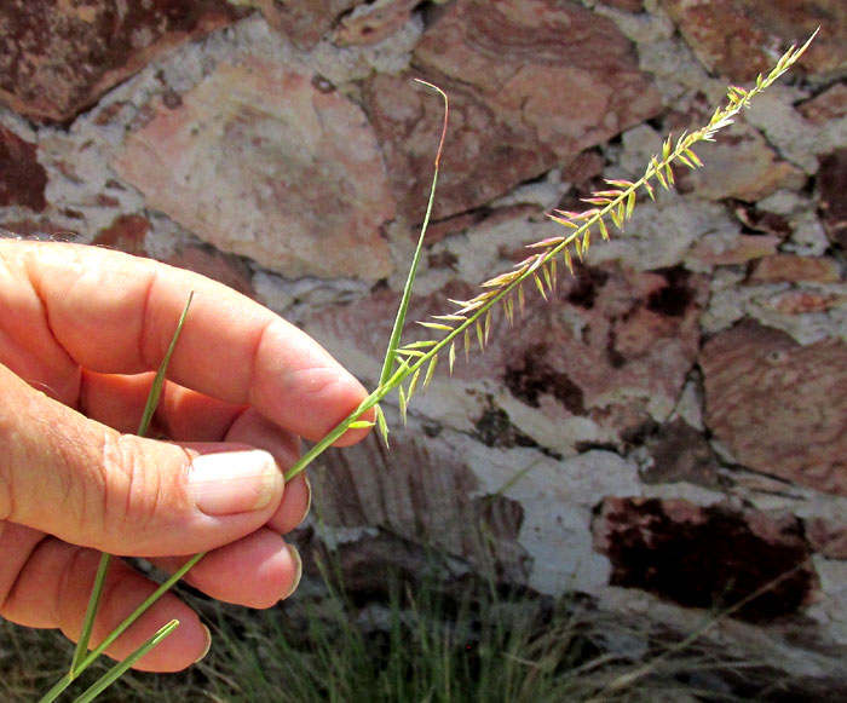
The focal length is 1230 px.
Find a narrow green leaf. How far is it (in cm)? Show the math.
Location: (143, 432)
Endpoints: (74, 675), (190, 291)
Size in pixels = sqrt((190 - 74)^2 + (675 - 291)^2) = 401 px
Real size: about 6.3 cm
Distance = focal length * real size / size in pixels = 1230 * 6.3 / 401 = 19.3 cm
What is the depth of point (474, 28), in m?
0.24
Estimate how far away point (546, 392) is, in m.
0.27
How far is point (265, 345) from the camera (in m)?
0.22
